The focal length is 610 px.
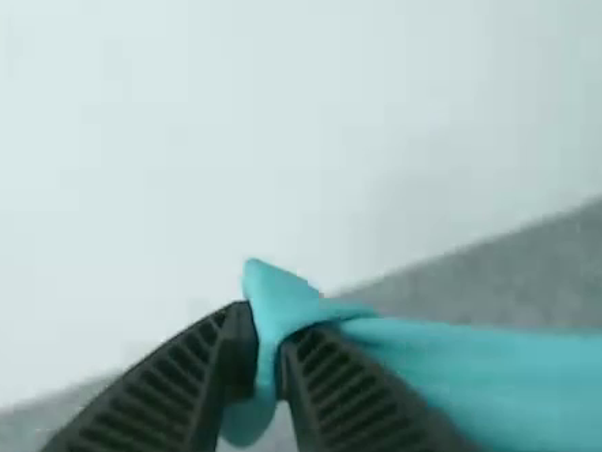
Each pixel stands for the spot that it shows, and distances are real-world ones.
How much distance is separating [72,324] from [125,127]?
21.5 cm

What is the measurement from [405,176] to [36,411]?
1.446ft

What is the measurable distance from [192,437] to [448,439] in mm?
38

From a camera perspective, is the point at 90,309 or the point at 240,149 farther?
the point at 90,309

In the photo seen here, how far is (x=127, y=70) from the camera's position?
49.4 centimetres

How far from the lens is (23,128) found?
50.3cm

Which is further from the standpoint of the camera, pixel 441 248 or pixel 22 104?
pixel 441 248

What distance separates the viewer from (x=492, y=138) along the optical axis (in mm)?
583

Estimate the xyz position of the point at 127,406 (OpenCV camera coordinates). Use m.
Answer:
(-0.027, 0.028, 0.098)

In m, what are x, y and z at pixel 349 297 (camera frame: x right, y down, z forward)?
(0.049, 0.073, 0.629)

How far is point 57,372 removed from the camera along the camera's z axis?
632 millimetres

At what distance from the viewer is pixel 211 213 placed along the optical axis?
0.569m

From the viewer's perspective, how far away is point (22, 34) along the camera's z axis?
468mm

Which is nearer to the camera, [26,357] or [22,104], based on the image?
[22,104]

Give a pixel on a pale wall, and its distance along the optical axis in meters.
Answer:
(271, 48), 0.505 meters

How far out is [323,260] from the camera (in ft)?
2.031

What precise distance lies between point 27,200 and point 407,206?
35.0 cm

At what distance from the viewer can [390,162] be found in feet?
1.895
